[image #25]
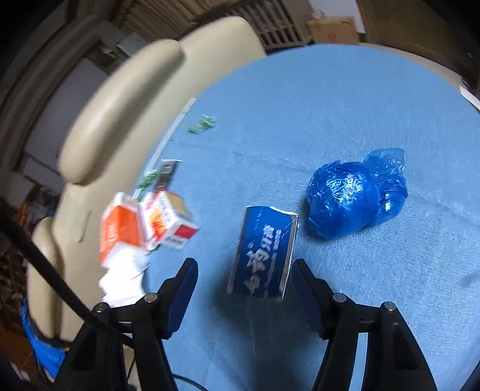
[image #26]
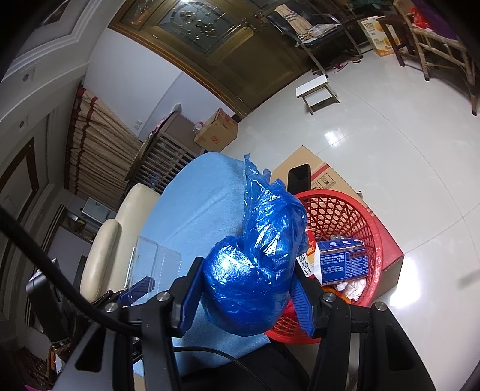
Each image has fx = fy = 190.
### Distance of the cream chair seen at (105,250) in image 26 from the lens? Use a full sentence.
From where the picture was taken, the cream chair seen at (105,250) in image 26 is about 79.1 centimeters away.

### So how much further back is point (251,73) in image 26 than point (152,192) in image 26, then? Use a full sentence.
Seen from the camera, point (251,73) in image 26 lies further off than point (152,192) in image 26 by about 73.1 centimeters.

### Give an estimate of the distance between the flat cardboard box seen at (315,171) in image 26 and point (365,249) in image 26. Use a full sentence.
The estimated distance from point (365,249) in image 26 to the flat cardboard box seen at (315,171) in image 26 is 28.6 centimeters.

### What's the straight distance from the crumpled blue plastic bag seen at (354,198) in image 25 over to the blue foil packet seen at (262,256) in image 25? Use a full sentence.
In the real scene, the crumpled blue plastic bag seen at (354,198) in image 25 and the blue foil packet seen at (262,256) in image 25 are separated by 9.2 centimeters, point to point.

